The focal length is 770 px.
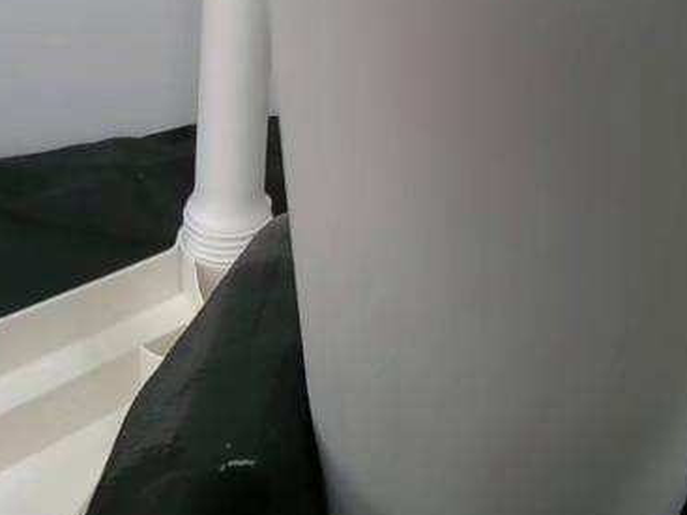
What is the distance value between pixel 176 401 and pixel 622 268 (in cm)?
3.6

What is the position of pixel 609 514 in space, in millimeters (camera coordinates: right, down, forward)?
(21, 20, 59)

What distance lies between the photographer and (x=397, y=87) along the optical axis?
0.051 meters

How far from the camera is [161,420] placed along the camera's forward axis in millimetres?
62

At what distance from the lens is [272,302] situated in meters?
0.070

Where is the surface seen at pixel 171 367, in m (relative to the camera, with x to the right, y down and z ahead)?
(-0.015, 0.009, 0.067)

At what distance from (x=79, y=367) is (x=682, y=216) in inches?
14.42

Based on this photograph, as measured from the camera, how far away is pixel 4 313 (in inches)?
16.71

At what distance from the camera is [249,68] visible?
1.106 feet

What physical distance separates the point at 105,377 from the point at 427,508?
13.59 inches

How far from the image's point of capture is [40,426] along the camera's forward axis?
357mm

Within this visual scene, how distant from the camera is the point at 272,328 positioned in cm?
6.8

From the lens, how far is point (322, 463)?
0.065 metres

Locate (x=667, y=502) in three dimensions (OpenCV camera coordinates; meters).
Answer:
(0.026, 0.020, 0.061)

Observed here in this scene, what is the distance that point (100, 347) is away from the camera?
0.390 m
